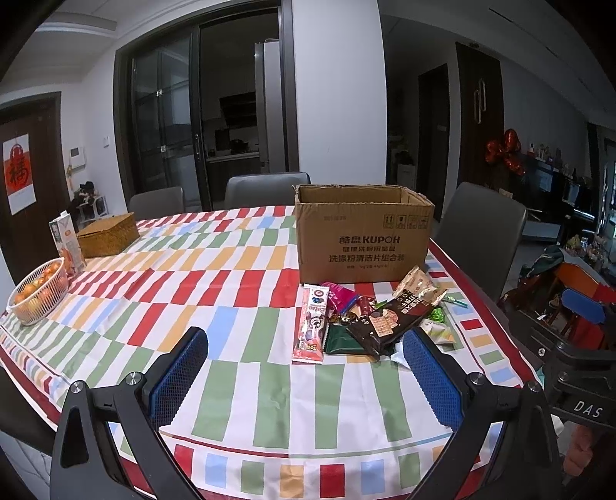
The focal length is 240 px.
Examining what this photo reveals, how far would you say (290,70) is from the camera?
1160 mm

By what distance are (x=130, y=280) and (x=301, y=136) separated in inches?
52.48

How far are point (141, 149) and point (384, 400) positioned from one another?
227.2 cm

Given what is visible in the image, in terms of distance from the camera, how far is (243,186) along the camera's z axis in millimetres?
952

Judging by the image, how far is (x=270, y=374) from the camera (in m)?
0.264

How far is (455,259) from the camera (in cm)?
82.3

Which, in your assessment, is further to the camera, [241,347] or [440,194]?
[440,194]

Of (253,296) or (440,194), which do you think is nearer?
(253,296)

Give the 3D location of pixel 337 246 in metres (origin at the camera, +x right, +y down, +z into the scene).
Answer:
(0.052, -0.024, 0.382)

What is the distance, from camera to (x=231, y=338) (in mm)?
317

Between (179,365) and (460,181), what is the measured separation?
2.870 m

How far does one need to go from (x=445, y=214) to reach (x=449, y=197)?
1.970 m

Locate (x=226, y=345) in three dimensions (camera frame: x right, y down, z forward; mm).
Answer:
(-111, 118, 306)

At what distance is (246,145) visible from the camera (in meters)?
3.439

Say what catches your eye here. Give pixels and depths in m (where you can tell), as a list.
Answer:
- wicker box (108, 235): 0.556 m
- dark brown packet (385, 325): 0.288 m
- juice carton (67, 246)
- open cardboard box (364, 239): 0.373 m
- long pink packet (310, 323): 0.314 m

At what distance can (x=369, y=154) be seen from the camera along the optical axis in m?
1.431

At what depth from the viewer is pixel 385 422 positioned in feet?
0.646

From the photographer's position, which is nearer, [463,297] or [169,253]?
[463,297]
